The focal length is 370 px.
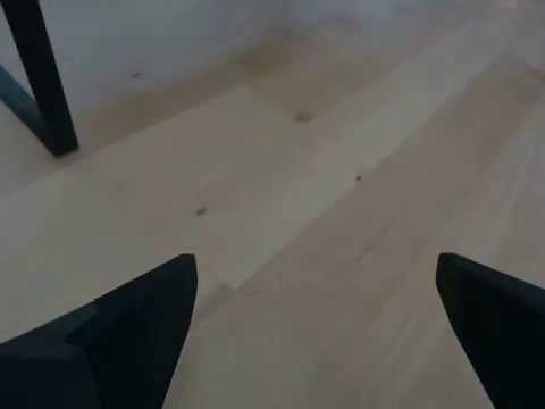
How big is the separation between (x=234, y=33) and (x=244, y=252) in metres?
0.17

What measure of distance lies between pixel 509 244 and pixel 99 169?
0.678ft

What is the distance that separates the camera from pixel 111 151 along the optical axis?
17.4 centimetres

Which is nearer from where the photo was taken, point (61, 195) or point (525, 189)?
point (61, 195)

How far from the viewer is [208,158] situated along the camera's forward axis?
18.4 centimetres

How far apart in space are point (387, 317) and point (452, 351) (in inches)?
1.15

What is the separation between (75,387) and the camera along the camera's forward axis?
0.06 meters

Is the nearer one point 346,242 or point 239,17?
point 346,242

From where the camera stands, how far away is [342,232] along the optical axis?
0.17 metres

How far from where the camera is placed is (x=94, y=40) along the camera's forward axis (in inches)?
8.77

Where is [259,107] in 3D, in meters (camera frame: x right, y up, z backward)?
(-0.008, 0.057, -0.216)

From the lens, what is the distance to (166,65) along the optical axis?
0.727 ft

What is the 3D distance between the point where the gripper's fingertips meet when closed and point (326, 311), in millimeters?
45

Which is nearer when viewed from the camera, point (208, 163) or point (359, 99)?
point (208, 163)

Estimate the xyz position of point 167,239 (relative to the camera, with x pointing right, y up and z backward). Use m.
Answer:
(-0.043, -0.014, -0.152)

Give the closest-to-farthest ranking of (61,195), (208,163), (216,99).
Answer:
(61,195) < (208,163) < (216,99)

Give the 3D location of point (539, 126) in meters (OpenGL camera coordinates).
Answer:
(0.202, 0.059, -0.269)

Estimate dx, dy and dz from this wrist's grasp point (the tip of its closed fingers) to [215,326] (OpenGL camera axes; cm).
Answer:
(-3.5, -2.5, -2.6)

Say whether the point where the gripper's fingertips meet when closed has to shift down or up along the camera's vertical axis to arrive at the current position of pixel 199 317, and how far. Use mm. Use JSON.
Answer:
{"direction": "down", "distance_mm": 21}

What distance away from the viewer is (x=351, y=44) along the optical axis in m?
0.28

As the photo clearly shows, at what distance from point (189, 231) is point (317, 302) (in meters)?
0.06

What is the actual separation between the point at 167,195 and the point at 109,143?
0.134 feet

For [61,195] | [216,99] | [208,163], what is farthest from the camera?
[216,99]

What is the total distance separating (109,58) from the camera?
8.48 inches

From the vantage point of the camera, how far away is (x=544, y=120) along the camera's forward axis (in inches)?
10.84

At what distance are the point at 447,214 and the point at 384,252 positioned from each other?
0.167 feet

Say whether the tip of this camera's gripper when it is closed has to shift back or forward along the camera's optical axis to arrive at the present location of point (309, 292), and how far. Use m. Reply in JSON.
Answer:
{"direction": "forward", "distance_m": 0.041}
